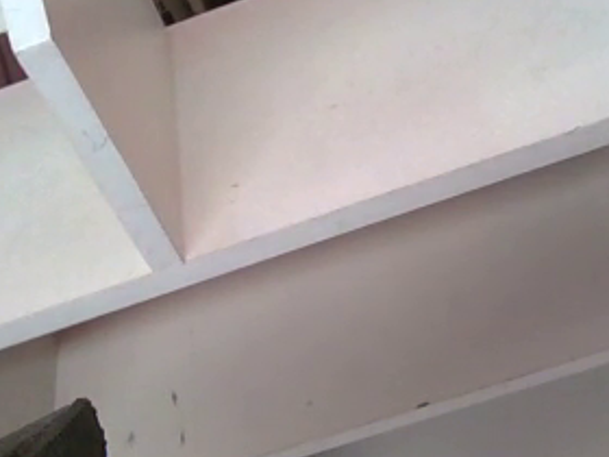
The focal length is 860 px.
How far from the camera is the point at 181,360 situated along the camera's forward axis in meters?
0.437

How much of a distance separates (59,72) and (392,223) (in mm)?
241

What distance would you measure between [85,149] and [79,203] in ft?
0.267

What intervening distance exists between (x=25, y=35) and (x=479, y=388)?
0.232 metres

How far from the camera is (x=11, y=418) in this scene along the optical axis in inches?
15.81

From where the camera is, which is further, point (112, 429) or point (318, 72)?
point (112, 429)

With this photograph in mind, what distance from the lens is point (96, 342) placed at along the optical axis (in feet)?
1.529

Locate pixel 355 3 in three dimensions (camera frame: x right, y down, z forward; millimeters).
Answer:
(21, -90, 359)

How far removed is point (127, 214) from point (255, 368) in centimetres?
16.2

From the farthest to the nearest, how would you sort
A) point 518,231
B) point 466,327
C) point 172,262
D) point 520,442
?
1. point 520,442
2. point 518,231
3. point 466,327
4. point 172,262

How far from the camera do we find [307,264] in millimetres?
449

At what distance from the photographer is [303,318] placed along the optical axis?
0.427 metres

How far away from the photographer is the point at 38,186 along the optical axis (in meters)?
0.349

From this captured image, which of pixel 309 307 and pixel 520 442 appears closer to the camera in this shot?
pixel 309 307

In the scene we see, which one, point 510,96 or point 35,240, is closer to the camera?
point 510,96

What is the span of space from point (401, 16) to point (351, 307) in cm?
14.5

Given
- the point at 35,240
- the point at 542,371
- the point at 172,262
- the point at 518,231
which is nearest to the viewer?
the point at 172,262

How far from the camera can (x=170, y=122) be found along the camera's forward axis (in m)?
0.337

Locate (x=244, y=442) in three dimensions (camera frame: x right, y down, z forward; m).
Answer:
(-0.027, 0.098, 0.389)

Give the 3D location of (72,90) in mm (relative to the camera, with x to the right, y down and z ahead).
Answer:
(-61, -36, 242)

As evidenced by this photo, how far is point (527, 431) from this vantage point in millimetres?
479

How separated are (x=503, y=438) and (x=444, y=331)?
0.411 feet

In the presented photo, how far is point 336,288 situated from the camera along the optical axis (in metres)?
0.433
